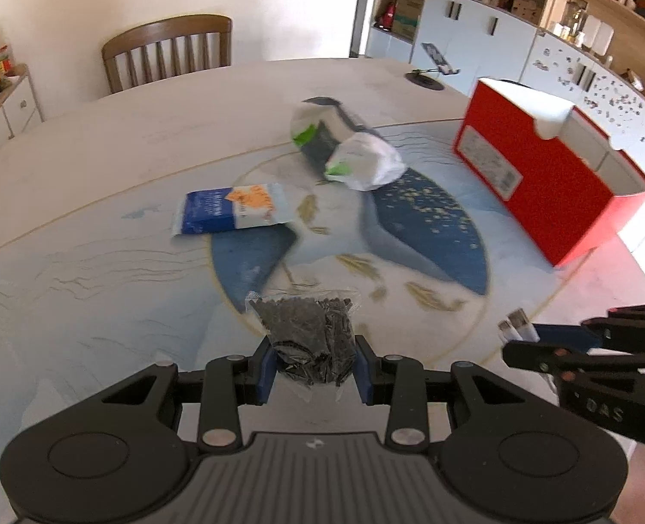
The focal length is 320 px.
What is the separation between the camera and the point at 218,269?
0.763ft

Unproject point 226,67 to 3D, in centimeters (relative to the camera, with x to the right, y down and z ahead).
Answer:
(-17.2, -35.5, 49.2)

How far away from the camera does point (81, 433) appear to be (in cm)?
4.9

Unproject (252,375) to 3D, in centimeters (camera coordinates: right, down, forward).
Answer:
(-2.3, 3.6, 9.8)

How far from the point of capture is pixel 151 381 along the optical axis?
0.268 feet

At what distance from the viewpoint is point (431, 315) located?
0.230 meters

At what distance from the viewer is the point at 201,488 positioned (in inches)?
1.72

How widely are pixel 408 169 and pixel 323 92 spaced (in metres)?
0.210

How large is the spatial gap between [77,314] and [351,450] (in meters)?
0.235

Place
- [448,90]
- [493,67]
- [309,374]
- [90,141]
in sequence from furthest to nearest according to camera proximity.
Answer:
[493,67], [448,90], [90,141], [309,374]

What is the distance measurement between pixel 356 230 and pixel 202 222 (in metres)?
0.128

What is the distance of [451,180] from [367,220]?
13.6cm

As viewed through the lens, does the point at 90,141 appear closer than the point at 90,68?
Yes

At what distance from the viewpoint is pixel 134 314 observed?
0.657ft

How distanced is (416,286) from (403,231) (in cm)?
5.7

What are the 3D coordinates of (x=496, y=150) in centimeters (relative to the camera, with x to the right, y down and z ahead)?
(20.0, -12.8, 31.6)

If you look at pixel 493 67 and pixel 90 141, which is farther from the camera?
pixel 493 67

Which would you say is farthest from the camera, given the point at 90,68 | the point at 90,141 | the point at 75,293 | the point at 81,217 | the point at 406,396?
the point at 90,68

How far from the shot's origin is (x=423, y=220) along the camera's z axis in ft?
0.960

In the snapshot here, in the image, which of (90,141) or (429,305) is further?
(90,141)

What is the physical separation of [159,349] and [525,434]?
0.673ft

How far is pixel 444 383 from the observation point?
0.088 metres

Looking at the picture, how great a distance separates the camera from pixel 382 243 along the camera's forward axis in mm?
267
